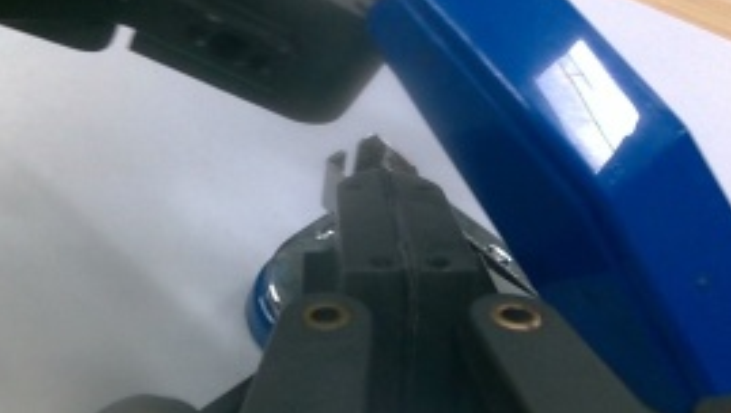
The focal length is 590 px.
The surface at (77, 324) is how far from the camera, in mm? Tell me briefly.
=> The distance between the lens and the surface at (77, 324) is 134mm.
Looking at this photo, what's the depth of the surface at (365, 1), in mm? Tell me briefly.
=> The surface at (365, 1) sits 91mm from the camera.
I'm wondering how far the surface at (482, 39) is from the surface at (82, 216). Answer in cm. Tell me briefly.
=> The vector from the surface at (82, 216) to the surface at (482, 39) has a length of 12.1cm.
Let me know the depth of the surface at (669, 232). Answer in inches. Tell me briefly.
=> The surface at (669, 232) has a depth from the camera of 2.9in.
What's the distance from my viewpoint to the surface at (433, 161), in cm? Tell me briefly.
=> The range from the camera to the surface at (433, 161) is 18.2cm.
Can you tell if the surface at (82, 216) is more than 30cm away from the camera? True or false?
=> False.
